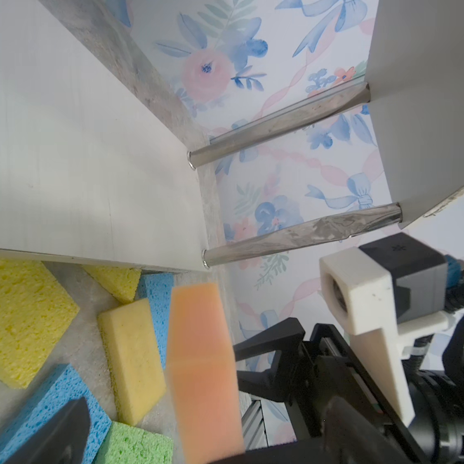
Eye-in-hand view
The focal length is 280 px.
Query: does the gripper need to shift left to line up with the green sponge at (134, 454)
Answer yes or no.
Result: yes
Query: With respect to the gripper, is the bright yellow sponge at (126, 323) located on the left or on the right? Reply in plain English.
Result: Measured against the claw, the bright yellow sponge at (126, 323) lies left.
Query: Camera distance of the green sponge at (134, 454)? Measure in inches. Reply in plain English.
Result: From the viewpoint of this photo, the green sponge at (134, 454) is 11.1 in away.
Query: In the eye-in-hand camera, how far vertically is the green sponge at (134, 454) from the gripper's approach line? Measure in inches. Reply in plain English.
Result: On the wrist cam picture, the green sponge at (134, 454) is away from where the fingers aim, vertically, by 8.4 in down.
